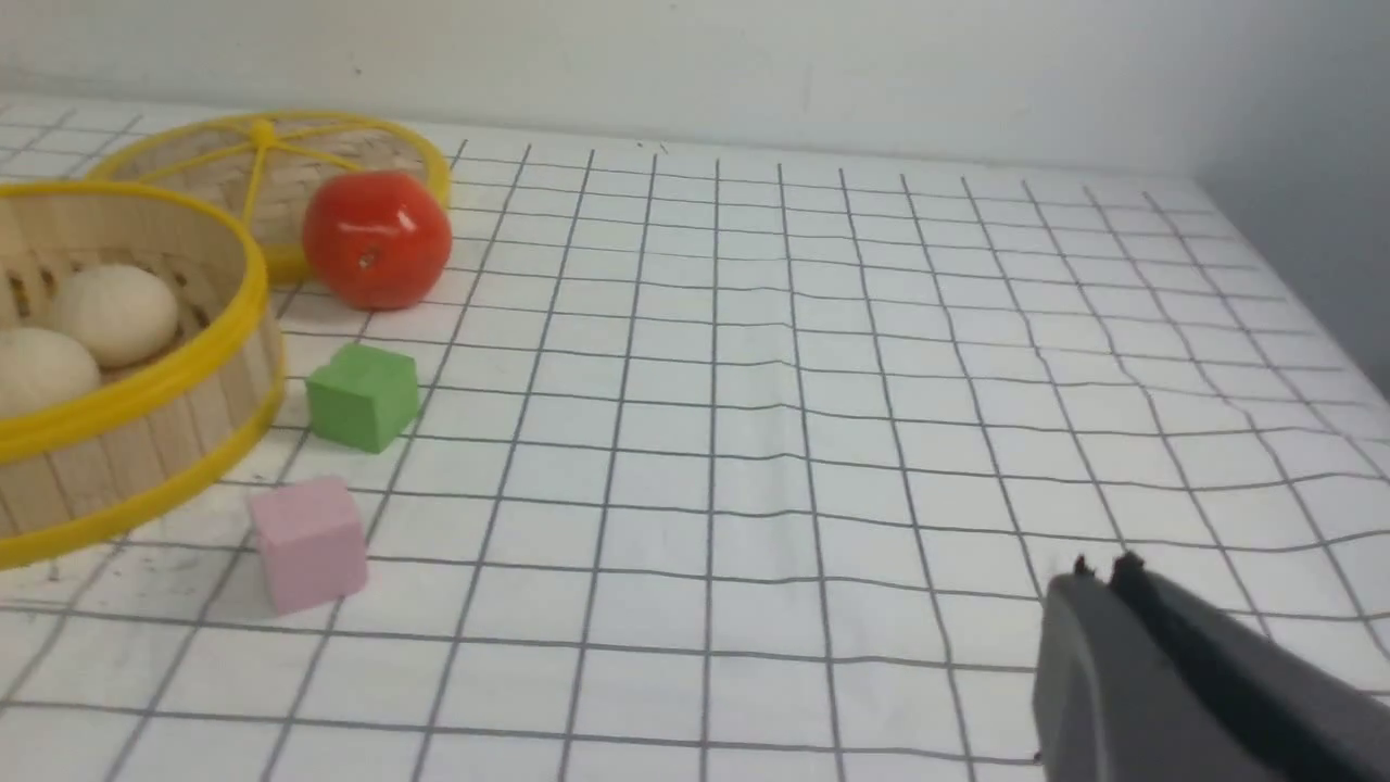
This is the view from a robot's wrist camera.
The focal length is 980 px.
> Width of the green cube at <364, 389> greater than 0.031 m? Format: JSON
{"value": true}
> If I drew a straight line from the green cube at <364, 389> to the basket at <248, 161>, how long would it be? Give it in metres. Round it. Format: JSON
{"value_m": 0.25}
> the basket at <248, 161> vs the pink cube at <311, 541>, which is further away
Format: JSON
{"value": "basket"}
